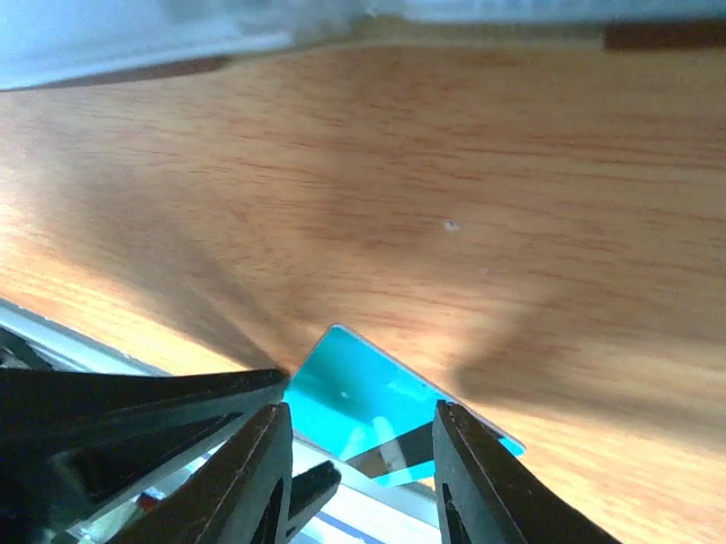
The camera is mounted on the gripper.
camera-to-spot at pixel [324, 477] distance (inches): 4.6
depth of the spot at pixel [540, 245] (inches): 2.4
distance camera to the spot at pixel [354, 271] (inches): 3.3
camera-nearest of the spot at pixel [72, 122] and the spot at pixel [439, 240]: spot at pixel [439, 240]
